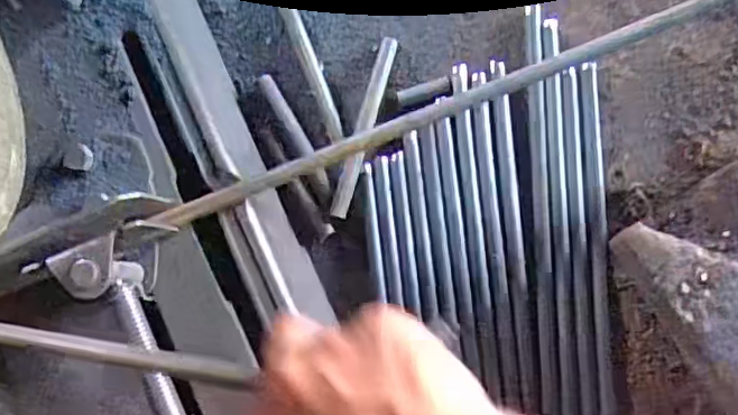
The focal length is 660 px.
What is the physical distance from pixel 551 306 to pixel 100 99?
1.139 feet

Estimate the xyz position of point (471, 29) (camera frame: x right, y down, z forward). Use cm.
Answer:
(7.7, -13.3, 49.4)

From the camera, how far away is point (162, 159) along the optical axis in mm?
448

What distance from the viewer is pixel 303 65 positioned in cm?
50.4

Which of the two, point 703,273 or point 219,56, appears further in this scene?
point 219,56

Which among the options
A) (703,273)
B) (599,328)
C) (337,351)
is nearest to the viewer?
(337,351)

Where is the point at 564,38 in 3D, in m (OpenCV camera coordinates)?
(0.144, -0.124, 0.483)

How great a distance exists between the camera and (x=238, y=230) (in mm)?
442

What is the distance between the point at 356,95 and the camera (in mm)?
496

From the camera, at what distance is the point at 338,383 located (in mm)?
234

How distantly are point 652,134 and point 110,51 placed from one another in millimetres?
389

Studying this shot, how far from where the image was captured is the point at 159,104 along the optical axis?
0.453 meters

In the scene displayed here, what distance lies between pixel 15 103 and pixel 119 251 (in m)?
0.167

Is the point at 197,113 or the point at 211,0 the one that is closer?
the point at 197,113

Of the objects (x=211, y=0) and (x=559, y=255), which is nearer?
(x=559, y=255)

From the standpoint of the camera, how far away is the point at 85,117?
45.3cm

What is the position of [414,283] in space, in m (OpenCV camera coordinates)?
(0.033, 0.056, 0.484)

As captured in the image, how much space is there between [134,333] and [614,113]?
365mm

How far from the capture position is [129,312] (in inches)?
16.16

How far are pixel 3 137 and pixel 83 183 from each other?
0.181m

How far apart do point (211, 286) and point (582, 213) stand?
26.6cm

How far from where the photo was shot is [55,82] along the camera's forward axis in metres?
0.453

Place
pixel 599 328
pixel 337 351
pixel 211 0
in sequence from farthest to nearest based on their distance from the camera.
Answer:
pixel 211 0, pixel 599 328, pixel 337 351
